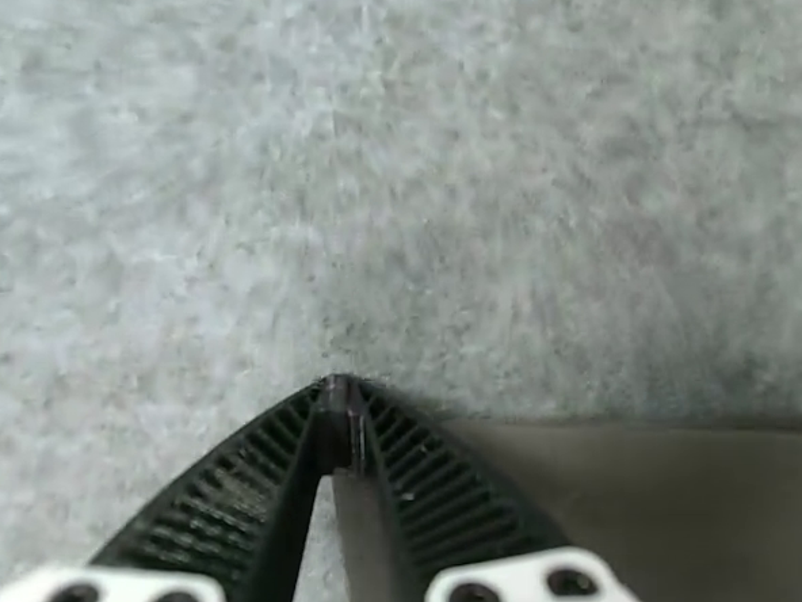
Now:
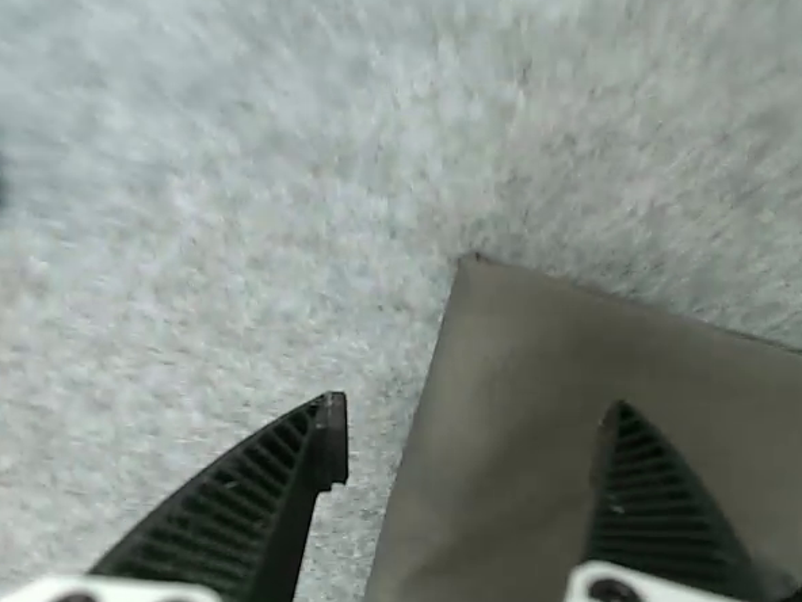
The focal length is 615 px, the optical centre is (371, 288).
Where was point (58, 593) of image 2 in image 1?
on the gripper
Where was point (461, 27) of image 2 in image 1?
[211, 186]
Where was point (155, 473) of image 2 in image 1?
out of view
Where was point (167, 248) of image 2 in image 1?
out of view
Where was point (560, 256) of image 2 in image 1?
[454, 397]
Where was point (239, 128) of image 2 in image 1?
[13, 385]
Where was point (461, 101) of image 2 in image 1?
[249, 263]
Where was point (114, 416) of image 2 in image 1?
out of view
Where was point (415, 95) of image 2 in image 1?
[194, 277]
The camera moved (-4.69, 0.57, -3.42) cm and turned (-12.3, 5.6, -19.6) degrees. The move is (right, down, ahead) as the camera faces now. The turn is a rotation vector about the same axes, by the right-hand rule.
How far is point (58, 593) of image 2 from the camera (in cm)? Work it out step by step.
Same point in image 1: it moves with the camera, so can't triangulate
Depth ≈ 7.0 cm
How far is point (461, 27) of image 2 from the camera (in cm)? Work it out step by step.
Same point in image 1: (211, 186)
Lens distortion: small
Corrected for the turn = (211, 186) rotated by (12.3, -5.6, 19.6) degrees = (204, -25)
Shift in x = 204 - 461 = -257 px
Pixels from centre = 204 - 371 = -167 px
Depth = (focal length * move right - pixels from centre * move ahead) / shift = (615 * (-4.69) - (-167) * (-3.42)) / (-257) = (-2884.35 - 571.14) / (-257) = -3455.49 / (-257) = 13.4 cm
